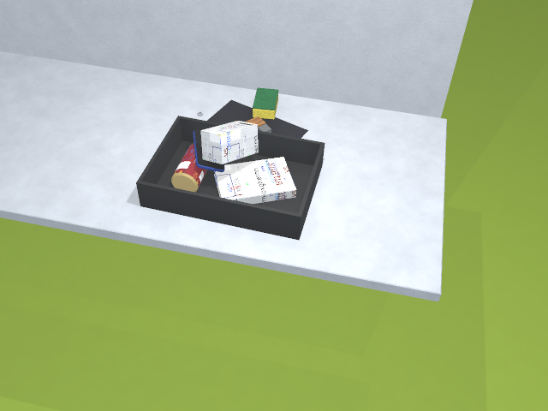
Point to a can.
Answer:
(188, 172)

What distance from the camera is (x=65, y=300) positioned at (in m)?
2.348

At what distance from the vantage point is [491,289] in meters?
2.439

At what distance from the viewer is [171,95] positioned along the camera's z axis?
5.632ft

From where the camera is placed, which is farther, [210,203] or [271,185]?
[271,185]

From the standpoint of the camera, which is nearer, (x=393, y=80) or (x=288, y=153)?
(x=288, y=153)

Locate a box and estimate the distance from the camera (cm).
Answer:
(229, 141), 136.2 cm

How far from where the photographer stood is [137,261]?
8.179 feet

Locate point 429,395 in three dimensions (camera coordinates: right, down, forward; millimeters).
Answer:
(544, 664, 2106)

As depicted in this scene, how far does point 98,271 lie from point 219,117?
110.4cm

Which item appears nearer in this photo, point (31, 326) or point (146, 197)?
point (146, 197)

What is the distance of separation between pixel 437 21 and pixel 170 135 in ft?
2.725

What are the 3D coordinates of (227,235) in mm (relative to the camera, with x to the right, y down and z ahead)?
(-104, 68, 1345)

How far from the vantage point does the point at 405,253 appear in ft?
4.342

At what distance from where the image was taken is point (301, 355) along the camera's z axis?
2.203 m

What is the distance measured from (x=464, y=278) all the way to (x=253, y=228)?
4.652ft

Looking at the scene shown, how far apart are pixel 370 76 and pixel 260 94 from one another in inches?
16.06

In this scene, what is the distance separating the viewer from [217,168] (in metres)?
1.397

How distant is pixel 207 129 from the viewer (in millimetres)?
1378
